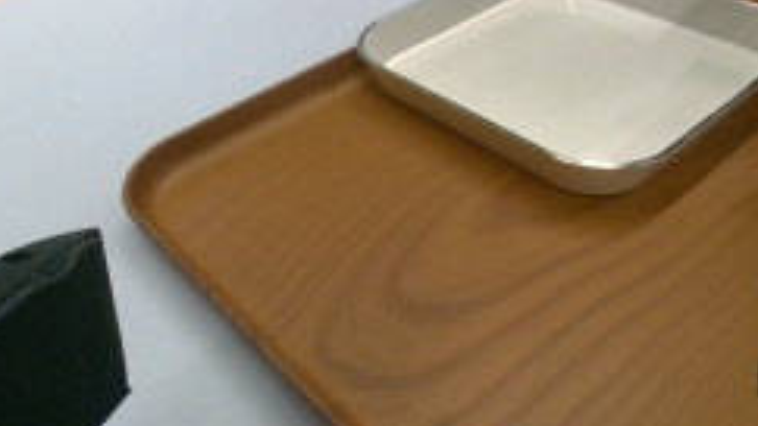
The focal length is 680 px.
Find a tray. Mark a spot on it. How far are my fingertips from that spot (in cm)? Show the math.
Where the fingertips would meet: at (455, 285), depth: about 11.2 cm
Tray: at (571, 57), depth: about 31.4 cm
Forward = object depth - fingertip depth = 31.4 - 11.2 = 20.2 cm
Right of the fingertips: about 7.2 cm
Down from the fingertips: about -10.1 cm
Straight-line distance = sqrt(forward^2 + right^2 + down^2) = sqrt(20.2^2 + 7.2^2 + (-10.1)^2) = 23.7 cm
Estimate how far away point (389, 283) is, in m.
0.225
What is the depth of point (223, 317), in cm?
22.5
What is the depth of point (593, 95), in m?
0.291
